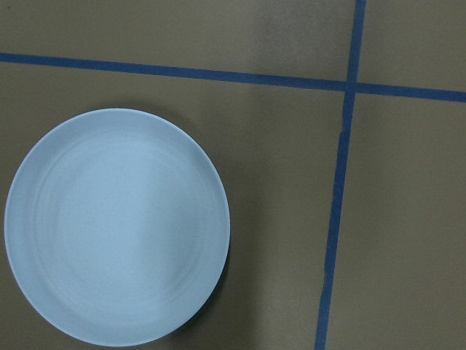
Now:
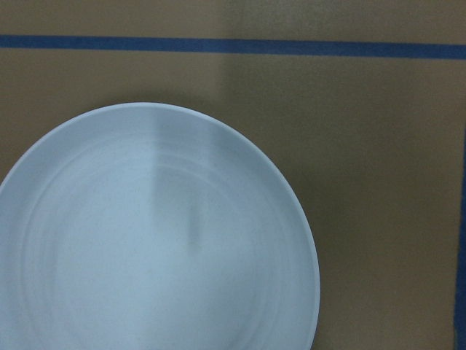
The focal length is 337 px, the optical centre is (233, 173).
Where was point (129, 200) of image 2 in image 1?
[112, 174]
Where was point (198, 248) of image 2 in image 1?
[157, 209]
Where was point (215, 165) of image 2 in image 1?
[170, 153]
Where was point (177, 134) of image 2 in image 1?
[146, 131]
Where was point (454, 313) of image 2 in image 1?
[325, 261]
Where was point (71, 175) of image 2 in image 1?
[73, 155]
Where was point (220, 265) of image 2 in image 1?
[171, 221]
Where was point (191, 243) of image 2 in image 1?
[152, 205]
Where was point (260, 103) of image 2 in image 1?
[205, 114]
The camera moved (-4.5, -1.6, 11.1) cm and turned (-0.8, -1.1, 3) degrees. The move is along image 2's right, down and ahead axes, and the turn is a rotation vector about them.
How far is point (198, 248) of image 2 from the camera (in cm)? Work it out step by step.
Same point in image 1: (157, 209)
Lens distortion: small
With the camera's turn undone = (157, 209) rotated by (0.8, 1.1, -3) degrees = (166, 208)
Disparity in y = 208 - 248 = -40 px
Pixels from centre = 208 - 173 = 35 px
Depth = (focal length · move down - pixels from centre · move ahead) / disparity = (337 · (-1.6) - 35 · 11.1) / (-40) = (-539.2 - 388.5) / (-40) = -927.7 / (-40) = 23.2 cm
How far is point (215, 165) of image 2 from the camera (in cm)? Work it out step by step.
Same point in image 1: (170, 153)
Lens distortion: small
With the camera's turn undone = (170, 153) rotated by (0.8, 1.1, -3) degrees = (176, 152)
Disparity in x = 176 - 215 = -39 px
Pixels from centre = 176 - 233 = -57 px
Depth = (focal length · move right - pixels from centre · move ahead) / disparity = (337 · (-4.5) - (-57) · 11.1) / (-39) = (-1516.5 - (-632.7)) / (-39) = -883.8 / (-39) = 22.7 cm
